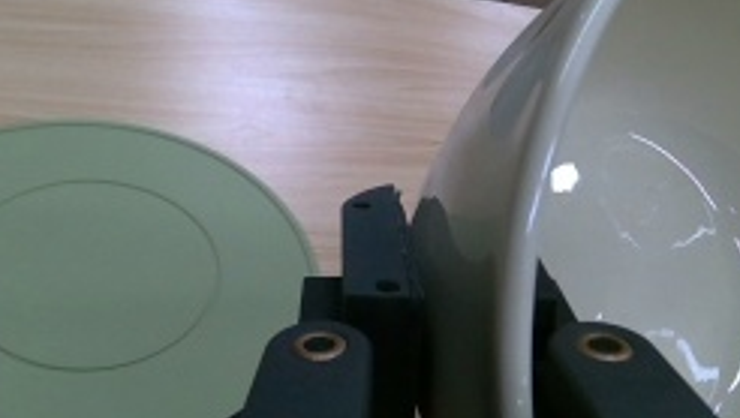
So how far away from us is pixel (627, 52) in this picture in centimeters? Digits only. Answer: 14.1
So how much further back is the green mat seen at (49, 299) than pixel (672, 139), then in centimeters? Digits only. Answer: 4.7
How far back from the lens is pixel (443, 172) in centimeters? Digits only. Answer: 9.6
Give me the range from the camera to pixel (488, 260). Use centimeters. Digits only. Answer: 7.4
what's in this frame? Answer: A dark gripper is holding the rim of a glossy, light-coloured bowl over a light wood-grain surface, with a flat green disc on the left.
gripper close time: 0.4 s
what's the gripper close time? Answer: 0.4 s
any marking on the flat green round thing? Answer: Yes, it has a thin darker ring inside its outer edge.
